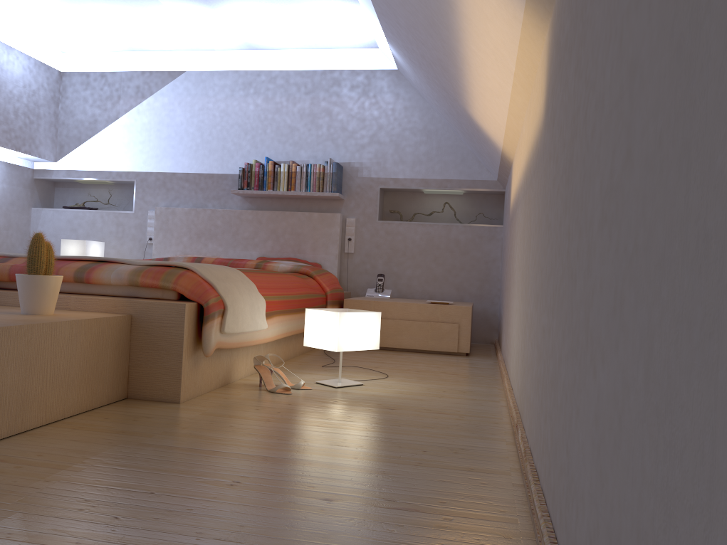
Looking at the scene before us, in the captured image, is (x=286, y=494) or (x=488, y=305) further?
(x=488, y=305)

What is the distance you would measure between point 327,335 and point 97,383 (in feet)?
3.12

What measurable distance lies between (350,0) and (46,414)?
3.48 m

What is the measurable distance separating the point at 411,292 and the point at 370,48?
2.05 meters

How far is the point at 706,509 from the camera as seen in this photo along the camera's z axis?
42 cm

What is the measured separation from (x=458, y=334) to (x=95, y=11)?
11.9 feet

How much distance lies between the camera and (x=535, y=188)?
1.98 meters

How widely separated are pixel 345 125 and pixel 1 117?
2.77 meters

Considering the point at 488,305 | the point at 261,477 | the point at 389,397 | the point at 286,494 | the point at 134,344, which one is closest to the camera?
the point at 286,494

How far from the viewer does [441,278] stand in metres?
5.11

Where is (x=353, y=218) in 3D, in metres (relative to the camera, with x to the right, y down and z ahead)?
(-0.08, -0.45, 5.25)

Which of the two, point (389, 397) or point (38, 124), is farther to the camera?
point (38, 124)

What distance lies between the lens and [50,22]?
5.05 metres

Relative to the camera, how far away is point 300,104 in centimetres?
534

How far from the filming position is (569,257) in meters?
1.13

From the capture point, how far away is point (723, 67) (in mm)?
430

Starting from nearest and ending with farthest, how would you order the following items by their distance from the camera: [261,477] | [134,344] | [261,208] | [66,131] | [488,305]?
1. [261,477]
2. [134,344]
3. [488,305]
4. [261,208]
5. [66,131]

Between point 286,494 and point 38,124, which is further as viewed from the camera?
point 38,124

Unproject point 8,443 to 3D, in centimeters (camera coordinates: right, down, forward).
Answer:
(-93, 45, 166)

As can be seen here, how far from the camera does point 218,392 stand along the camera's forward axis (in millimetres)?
2499

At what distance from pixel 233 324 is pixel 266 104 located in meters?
3.33

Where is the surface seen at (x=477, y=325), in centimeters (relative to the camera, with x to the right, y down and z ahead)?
(91, 42, 505)

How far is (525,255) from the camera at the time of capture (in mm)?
2275
